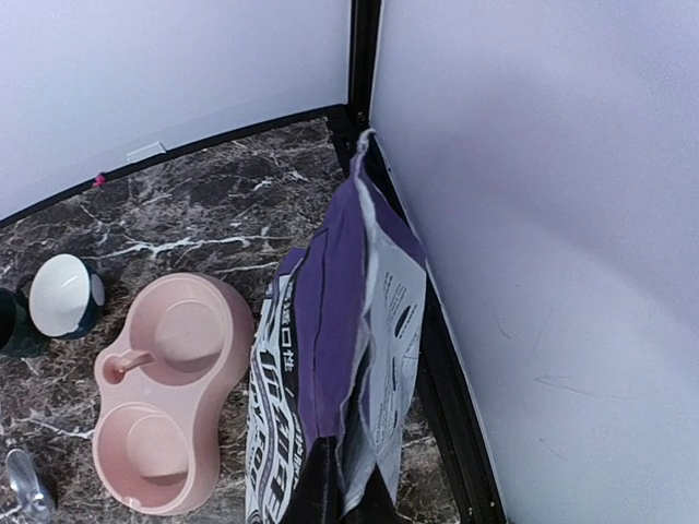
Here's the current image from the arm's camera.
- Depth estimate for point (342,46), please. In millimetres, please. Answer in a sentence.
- The depth of point (342,46) is 466mm.
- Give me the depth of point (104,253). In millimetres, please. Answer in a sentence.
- Along the camera's viewing axis, point (104,253) is 469mm out.
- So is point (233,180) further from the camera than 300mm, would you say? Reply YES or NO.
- YES
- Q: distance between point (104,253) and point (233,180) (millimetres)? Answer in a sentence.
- The Euclidean distance from point (104,253) to point (233,180) measures 219mm.
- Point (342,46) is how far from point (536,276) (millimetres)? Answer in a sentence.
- The distance separating point (536,276) and point (342,46) is roughly 401mm.
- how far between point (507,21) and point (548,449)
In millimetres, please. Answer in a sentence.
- The estimated distance from point (548,449) to point (507,21) is 360mm.
